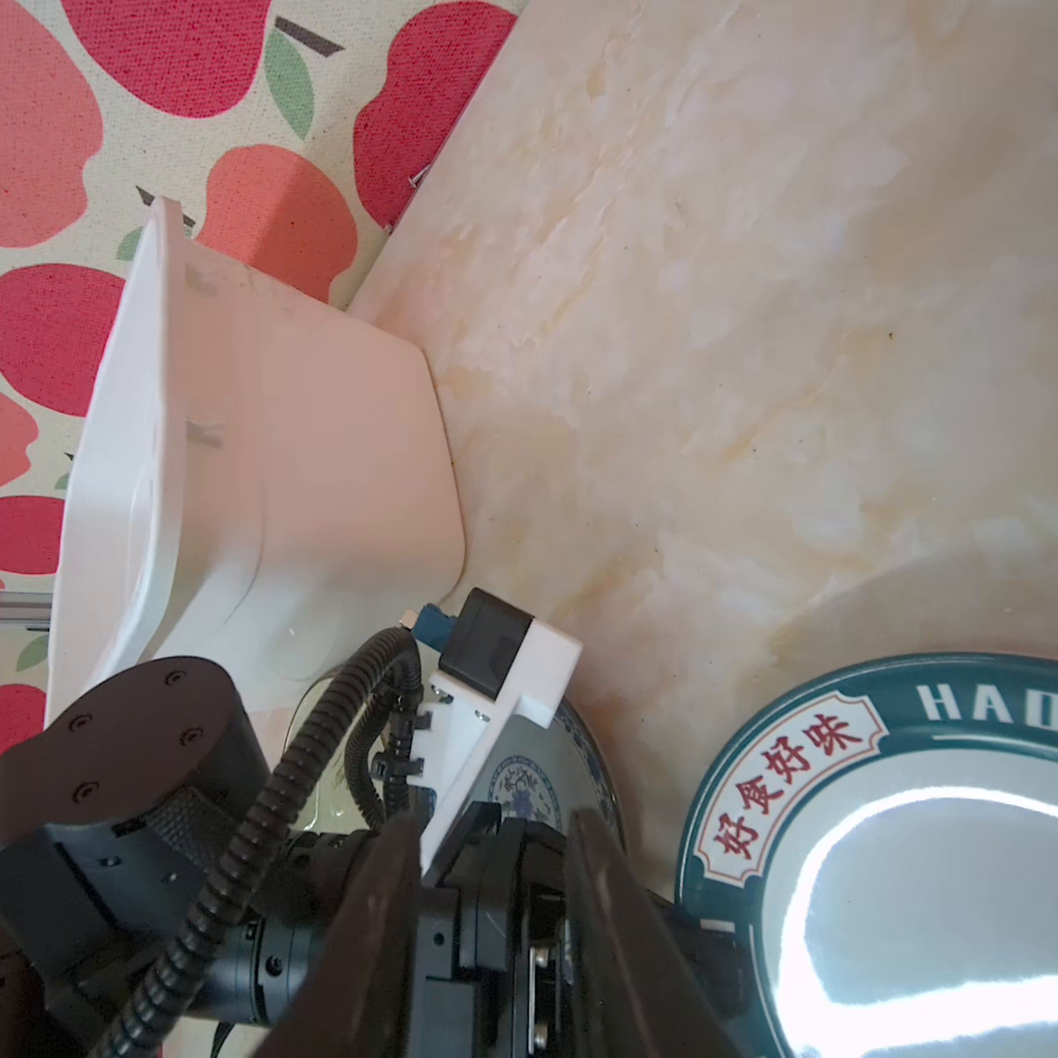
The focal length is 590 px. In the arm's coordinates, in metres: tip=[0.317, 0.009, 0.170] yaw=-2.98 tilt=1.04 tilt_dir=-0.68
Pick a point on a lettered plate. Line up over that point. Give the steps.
Lettered plate: pixel (1002, 853)
Going straight down, the gripper lands at: (832, 763)
Offset right in the image ≈ 0.037 m
Offset up in the image ≈ -0.019 m
Image right, in the arm's axes = (cos(yaw), sin(yaw)) = (cos(-2.98), sin(-2.98)) = (-0.987, -0.161)
Image up, in the arm's axes = (-sin(yaw), cos(yaw)) = (0.161, -0.987)
Move = offset right * image right + offset up * image up = 0.037 * (-0.987, -0.161) + (-0.019) * (0.161, -0.987) = (-0.040, 0.013) m
Goal = tip + move = (0.317, 0.009) + (-0.040, 0.013) = (0.277, 0.022) m
Length of the move = sqrt((-0.040)^2 + 0.013^2) = 0.042 m
Lined up already (within 0.02 m)? 0.042 >= 0.02, so no
